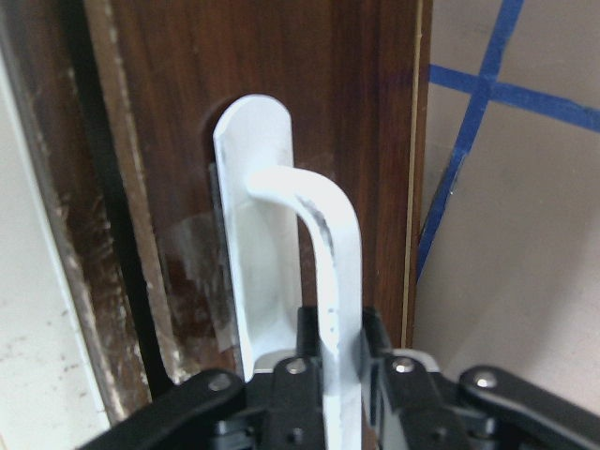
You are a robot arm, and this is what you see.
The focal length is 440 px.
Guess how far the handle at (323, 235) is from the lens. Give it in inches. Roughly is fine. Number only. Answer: 5
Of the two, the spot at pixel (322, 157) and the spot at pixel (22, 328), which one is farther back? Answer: spot at pixel (322, 157)
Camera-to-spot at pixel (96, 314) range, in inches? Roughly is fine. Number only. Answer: 5
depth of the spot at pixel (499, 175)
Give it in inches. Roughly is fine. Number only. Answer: 9
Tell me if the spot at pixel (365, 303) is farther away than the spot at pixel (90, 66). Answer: Yes.
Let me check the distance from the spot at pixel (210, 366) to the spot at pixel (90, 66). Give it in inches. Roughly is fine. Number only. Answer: 4
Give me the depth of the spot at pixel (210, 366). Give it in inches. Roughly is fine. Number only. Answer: 6
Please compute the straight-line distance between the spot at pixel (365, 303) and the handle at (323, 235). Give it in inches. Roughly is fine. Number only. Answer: 6
